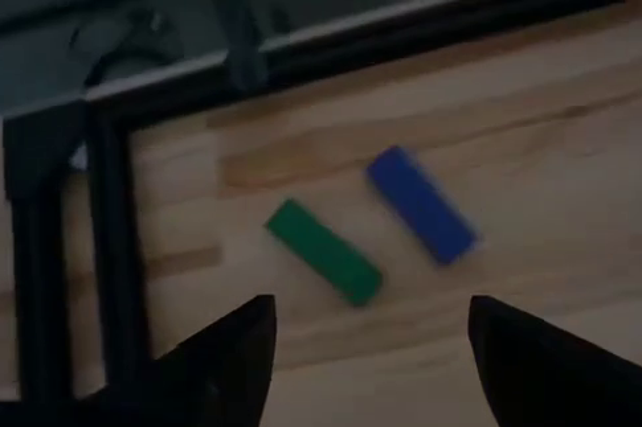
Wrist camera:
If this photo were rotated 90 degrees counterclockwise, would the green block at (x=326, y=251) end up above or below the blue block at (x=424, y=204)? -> Below
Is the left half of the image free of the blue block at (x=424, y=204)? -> Yes
